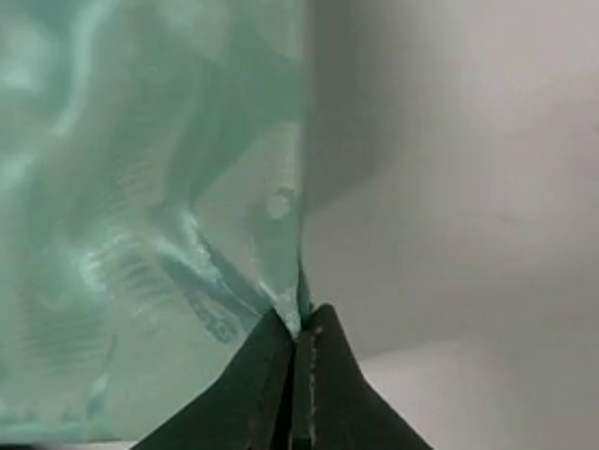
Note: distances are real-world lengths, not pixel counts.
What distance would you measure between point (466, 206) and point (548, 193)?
20 millimetres

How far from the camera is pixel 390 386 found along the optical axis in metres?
0.234

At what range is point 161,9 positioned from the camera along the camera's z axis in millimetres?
207

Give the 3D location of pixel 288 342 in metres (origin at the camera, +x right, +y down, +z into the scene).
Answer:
(-0.001, 0.017, 0.124)

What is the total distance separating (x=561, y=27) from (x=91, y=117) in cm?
11.9

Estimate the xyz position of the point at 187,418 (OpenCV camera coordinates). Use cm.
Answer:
(-1.2, 2.1, 9.6)

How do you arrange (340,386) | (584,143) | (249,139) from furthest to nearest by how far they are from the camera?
(249,139), (584,143), (340,386)

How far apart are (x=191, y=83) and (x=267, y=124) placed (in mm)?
21

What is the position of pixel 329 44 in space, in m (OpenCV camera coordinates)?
(0.007, -0.042, 0.199)

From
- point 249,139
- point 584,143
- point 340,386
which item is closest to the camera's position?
point 340,386

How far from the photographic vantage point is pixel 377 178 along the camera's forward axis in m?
0.206

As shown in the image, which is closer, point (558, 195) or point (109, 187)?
point (558, 195)

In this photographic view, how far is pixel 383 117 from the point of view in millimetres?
199

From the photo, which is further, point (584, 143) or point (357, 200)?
point (357, 200)

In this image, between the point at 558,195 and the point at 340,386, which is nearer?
the point at 340,386

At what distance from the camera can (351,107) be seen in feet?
0.664

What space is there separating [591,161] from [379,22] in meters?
0.056

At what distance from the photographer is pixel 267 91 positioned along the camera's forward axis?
0.206m

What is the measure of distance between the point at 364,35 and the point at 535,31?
39 mm

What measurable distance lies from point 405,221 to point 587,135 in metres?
0.050

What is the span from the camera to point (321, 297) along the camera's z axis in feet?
0.755

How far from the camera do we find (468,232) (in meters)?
0.199

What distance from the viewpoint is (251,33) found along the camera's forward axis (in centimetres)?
20.3
